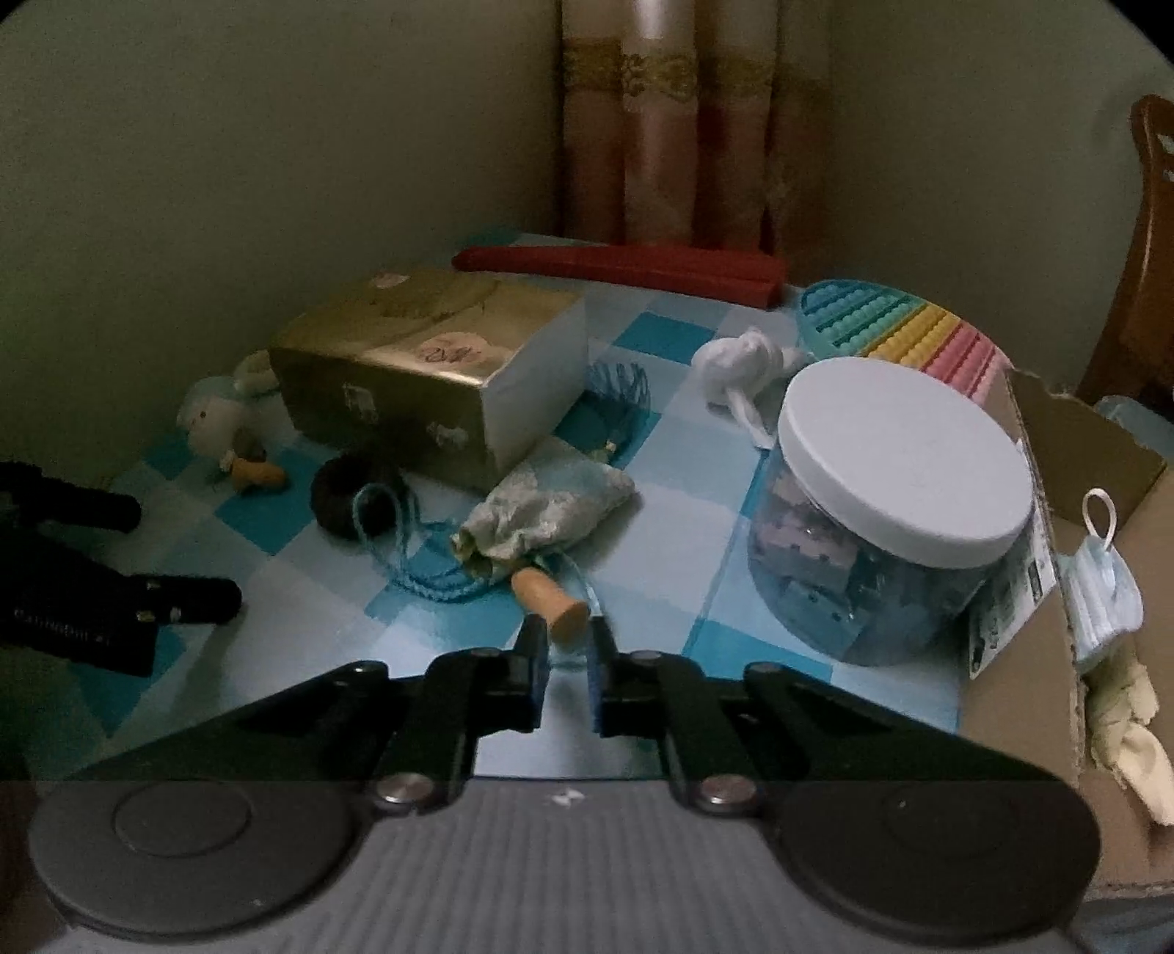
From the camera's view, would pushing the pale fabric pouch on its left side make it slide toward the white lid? yes
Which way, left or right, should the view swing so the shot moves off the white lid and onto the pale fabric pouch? left
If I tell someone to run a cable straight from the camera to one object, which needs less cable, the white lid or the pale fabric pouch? the white lid
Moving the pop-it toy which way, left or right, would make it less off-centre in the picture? left
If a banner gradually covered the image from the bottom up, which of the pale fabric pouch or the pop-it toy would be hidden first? the pale fabric pouch
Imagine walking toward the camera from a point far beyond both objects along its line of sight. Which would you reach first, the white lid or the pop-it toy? the pop-it toy
